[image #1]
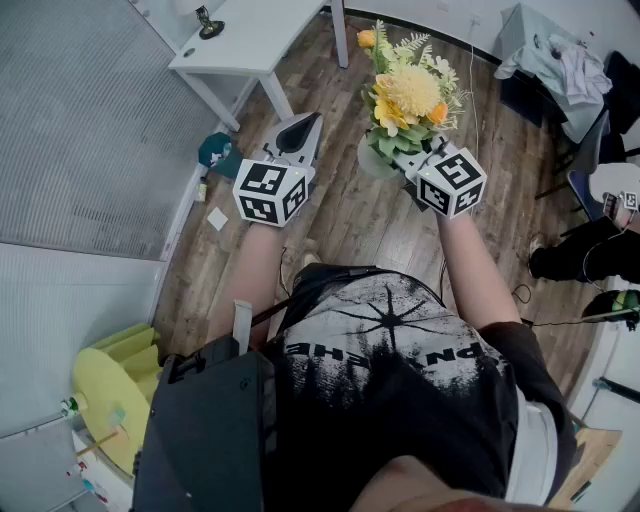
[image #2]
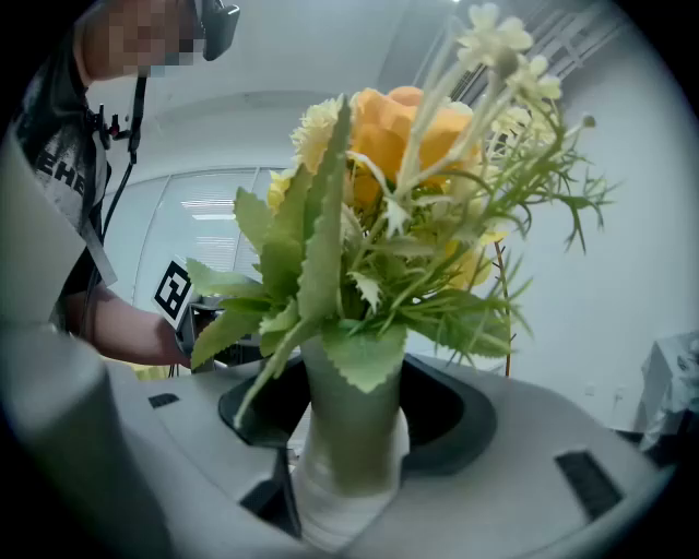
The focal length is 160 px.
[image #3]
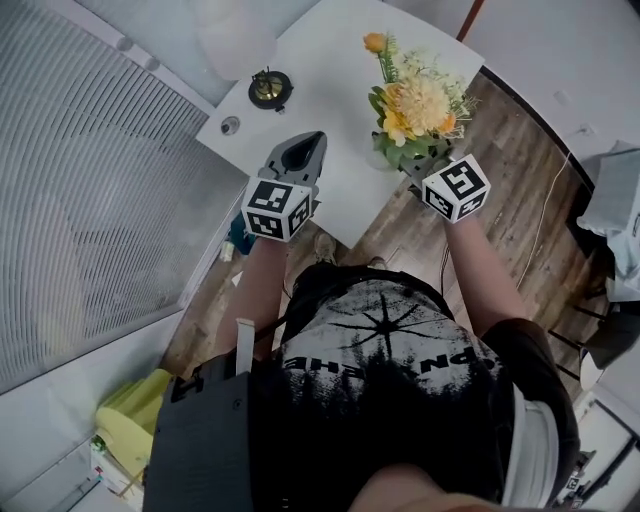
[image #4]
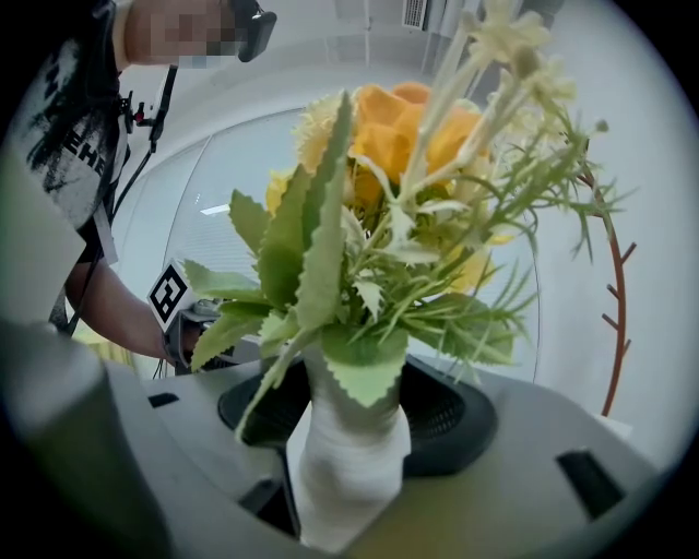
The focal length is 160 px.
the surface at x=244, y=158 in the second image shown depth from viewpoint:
1.41 m
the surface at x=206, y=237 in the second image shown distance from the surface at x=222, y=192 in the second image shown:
0.51 m
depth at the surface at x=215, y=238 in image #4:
0.74 m
